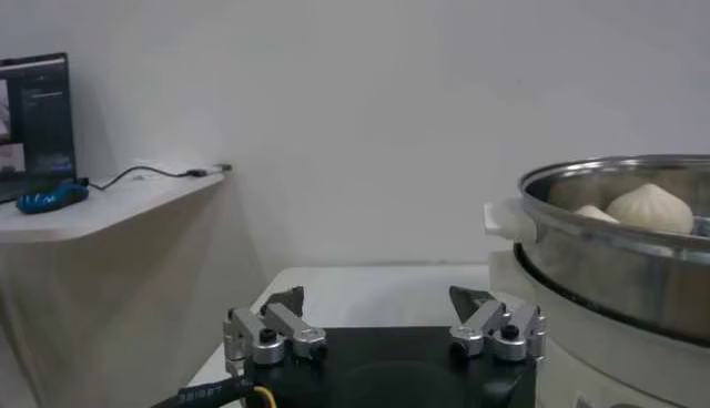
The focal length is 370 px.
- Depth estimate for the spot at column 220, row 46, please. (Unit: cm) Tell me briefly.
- Roughly 66.6 cm from the viewpoint.
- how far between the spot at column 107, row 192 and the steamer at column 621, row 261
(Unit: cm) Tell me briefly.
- 68.6 cm or so.
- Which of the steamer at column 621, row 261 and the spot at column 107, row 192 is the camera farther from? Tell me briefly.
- The spot at column 107, row 192, I'd say.
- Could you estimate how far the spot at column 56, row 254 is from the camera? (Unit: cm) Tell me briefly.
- 83.6 cm from the camera.
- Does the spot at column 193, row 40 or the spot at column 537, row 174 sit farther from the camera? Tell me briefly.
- The spot at column 193, row 40 is the more distant one.
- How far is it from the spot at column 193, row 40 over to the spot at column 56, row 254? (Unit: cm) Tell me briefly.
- I get 59.8 cm.
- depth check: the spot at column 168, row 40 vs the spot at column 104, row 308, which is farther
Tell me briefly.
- Farther: the spot at column 104, row 308
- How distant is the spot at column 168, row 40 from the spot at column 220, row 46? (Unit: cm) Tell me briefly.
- About 10.8 cm apart.
